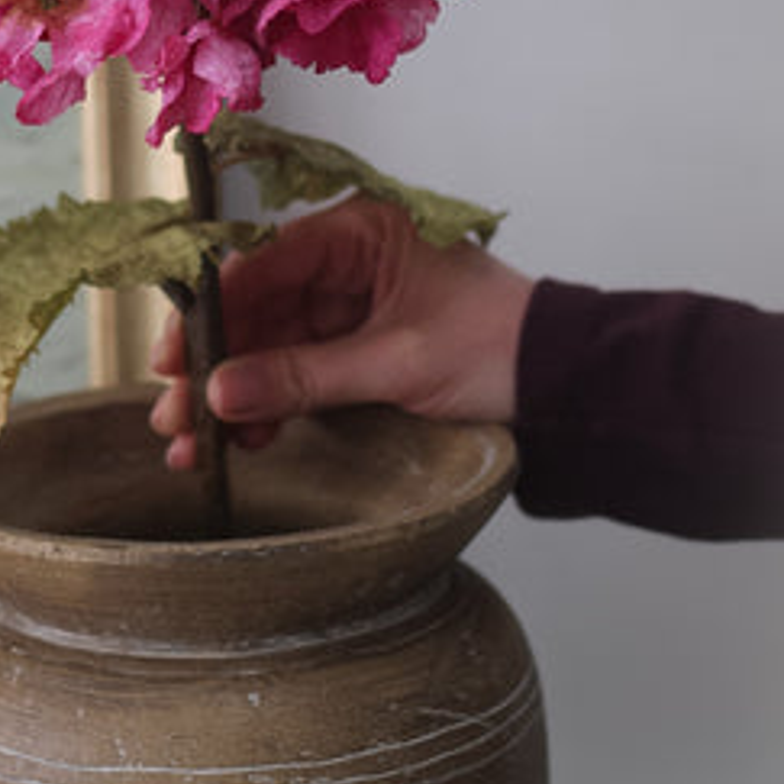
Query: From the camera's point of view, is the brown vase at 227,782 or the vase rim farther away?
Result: vase rim
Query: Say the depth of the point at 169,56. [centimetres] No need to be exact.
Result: 89
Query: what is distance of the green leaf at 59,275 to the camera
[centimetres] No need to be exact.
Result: 96
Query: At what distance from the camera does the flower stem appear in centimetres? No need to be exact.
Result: 102
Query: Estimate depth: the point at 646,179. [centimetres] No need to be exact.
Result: 120
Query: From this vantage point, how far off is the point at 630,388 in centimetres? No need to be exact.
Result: 109
